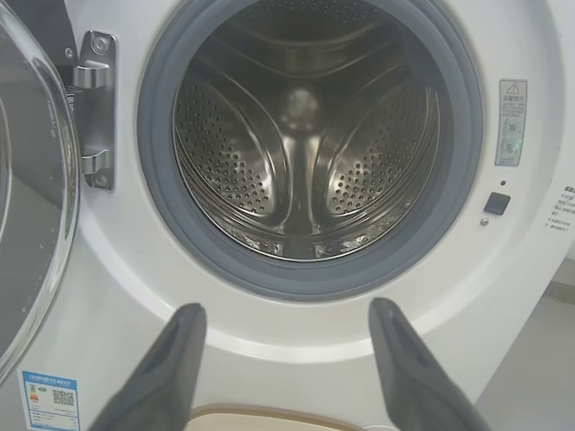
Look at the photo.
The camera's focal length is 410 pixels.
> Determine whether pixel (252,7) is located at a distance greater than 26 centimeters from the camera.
Yes.
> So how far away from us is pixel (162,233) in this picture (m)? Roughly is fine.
Somewhere near 0.43 meters.
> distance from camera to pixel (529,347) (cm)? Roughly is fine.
I'd say 98 centimeters.
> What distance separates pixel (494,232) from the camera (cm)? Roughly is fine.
Roughly 43 centimeters from the viewpoint.
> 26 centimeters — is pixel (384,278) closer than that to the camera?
No.
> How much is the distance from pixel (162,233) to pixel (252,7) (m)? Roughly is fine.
About 0.23 meters, straight-line.
